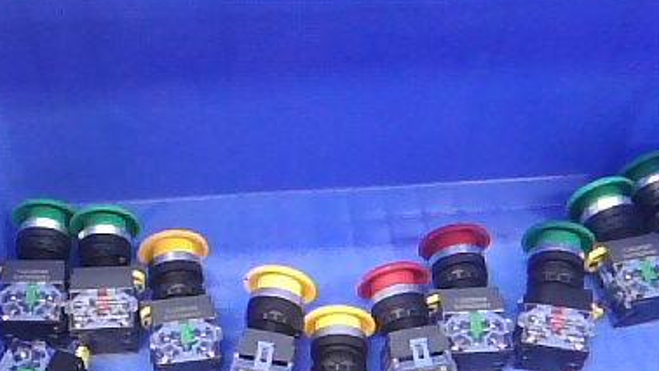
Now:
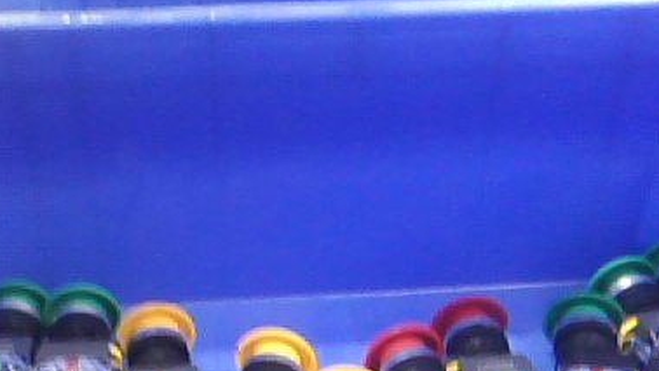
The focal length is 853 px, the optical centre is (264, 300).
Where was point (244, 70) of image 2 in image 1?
[255, 9]
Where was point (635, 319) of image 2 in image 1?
[603, 247]
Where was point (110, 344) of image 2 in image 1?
[133, 269]
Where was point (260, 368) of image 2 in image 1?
[265, 302]
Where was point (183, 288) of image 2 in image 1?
[196, 187]
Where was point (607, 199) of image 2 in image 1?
[604, 110]
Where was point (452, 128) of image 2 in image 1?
[460, 54]
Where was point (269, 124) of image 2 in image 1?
[279, 54]
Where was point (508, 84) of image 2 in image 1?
[519, 17]
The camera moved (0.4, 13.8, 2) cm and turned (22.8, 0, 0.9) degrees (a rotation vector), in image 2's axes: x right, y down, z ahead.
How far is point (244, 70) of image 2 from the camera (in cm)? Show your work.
Match in image 1: (255, 9)
Lens distortion: small
Without the rotation = (255, 9) rotated by (-22.8, 0, -0.9) degrees = (254, 359)
Shift in y = 359 − 70 = 289 px
Pixels from centre = 359 − 300 = 59 px
Depth = (focal length × move down − pixels from centre × move ahead) ÷ shift = (853 × 13.8 − 59 × 2) ÷ 289 = (11771.4 − 118) ÷ 289 = 11653.4 ÷ 289 = 40.3 cm
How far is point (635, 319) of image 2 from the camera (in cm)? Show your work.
Match in image 1: (603, 247)
Lens distortion: small
Without the rotation = (603, 247) rotated by (-22.8, 0, -0.9) degrees = (624, 592)
Shift in y = 592 − 319 = 273 px
Pixels from centre = 592 − 300 = 292 px
Depth = (focal length × move down − pixels from centre × move ahead) ÷ shift = (853 × 13.8 − 292 × 2) ÷ 273 = (11771.4 − 584) ÷ 273 = 11187.4 ÷ 273 = 41.0 cm
